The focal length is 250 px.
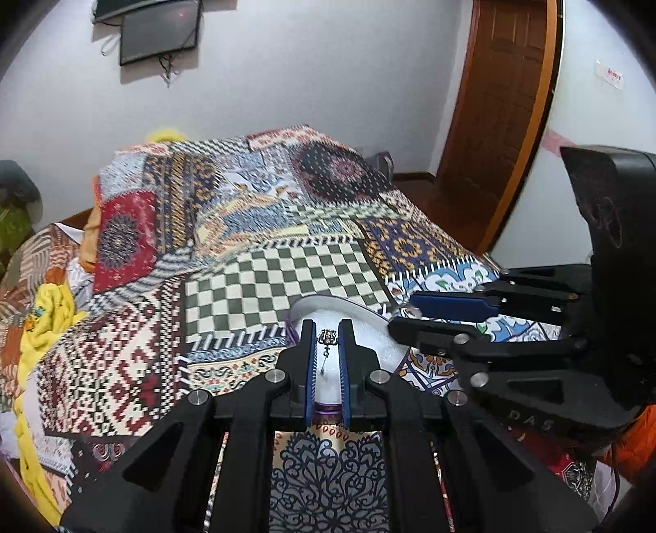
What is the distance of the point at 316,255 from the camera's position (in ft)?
0.932

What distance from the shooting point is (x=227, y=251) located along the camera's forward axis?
28.6 centimetres

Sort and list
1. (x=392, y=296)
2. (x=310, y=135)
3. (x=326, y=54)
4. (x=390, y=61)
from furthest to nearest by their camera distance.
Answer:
(x=390, y=61) > (x=326, y=54) > (x=310, y=135) > (x=392, y=296)

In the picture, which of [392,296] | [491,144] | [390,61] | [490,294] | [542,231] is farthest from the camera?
[491,144]

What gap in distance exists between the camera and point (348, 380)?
0.271 ft

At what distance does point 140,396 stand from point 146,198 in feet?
1.405

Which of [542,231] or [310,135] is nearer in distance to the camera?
[310,135]

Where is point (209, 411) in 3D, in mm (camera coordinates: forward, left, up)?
(61, 37, -45)

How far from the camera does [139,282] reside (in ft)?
1.108

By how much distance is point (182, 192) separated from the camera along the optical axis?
46.1 centimetres

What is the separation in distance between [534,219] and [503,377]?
120.4cm

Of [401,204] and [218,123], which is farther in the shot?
[218,123]

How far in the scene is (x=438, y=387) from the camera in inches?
7.03

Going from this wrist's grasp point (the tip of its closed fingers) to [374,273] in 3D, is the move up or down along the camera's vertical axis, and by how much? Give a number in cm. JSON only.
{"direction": "up", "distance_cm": 2.4}

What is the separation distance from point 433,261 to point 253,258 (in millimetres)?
226

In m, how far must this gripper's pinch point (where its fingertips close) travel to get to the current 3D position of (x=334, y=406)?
0.051

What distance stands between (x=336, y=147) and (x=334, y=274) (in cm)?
55.3

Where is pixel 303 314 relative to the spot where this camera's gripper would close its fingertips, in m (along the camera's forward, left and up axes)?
(0.064, 0.020, -0.005)

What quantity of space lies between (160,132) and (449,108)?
208.2cm

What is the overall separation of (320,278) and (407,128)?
6.126 feet

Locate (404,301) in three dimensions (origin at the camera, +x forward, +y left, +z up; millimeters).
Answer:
(259, -80, -40)

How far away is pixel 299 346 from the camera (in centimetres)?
9.8

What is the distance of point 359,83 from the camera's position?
1.269 meters

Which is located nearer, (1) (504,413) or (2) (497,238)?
(1) (504,413)

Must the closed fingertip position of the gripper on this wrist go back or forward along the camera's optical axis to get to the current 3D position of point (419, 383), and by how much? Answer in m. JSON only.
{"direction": "forward", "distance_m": 0.054}

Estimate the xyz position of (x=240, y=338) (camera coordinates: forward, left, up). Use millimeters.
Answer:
(204, 77, -65)

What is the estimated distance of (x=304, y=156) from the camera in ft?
2.137
